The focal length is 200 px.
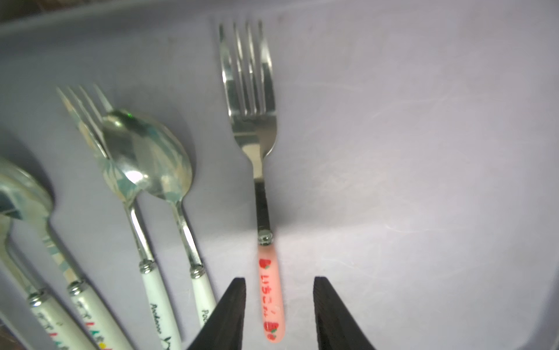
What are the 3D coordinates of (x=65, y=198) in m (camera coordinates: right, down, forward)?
(-0.122, 0.013, 0.112)

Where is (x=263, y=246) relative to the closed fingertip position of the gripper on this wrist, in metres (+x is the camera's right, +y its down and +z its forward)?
(-0.009, -0.012, 0.016)

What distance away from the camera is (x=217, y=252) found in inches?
4.99

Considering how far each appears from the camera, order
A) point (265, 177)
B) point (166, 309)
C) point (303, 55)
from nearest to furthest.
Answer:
1. point (303, 55)
2. point (265, 177)
3. point (166, 309)

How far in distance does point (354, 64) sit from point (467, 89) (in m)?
0.06

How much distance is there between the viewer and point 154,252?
12.6 cm

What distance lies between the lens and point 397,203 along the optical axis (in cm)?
11.7

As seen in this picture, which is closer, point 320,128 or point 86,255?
point 320,128

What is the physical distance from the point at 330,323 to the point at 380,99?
94mm

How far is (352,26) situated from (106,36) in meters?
0.11

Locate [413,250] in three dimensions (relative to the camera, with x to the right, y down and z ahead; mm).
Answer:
(88, 47, 128)

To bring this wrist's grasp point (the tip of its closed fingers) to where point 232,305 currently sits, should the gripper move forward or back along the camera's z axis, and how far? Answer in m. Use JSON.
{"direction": "back", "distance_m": 0.021}

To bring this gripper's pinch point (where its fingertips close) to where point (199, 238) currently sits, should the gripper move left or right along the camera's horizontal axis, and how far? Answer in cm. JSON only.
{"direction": "left", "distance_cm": 5.0}

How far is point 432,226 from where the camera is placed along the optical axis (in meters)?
0.12

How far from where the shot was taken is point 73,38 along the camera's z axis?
0.281 feet

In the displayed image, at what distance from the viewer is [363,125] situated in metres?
0.10

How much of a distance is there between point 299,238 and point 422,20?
11.9 centimetres

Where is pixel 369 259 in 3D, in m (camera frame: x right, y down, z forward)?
(0.060, 0.053, 0.130)

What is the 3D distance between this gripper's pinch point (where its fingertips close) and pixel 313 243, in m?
0.04

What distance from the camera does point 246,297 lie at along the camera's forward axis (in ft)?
0.46

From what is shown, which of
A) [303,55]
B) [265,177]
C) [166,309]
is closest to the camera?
[303,55]

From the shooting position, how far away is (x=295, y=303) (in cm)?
14.3

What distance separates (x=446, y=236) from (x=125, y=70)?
200 mm

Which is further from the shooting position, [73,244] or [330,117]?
[73,244]

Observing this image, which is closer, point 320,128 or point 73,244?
point 320,128

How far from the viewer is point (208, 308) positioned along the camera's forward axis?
129mm

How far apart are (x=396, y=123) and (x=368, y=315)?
0.13m
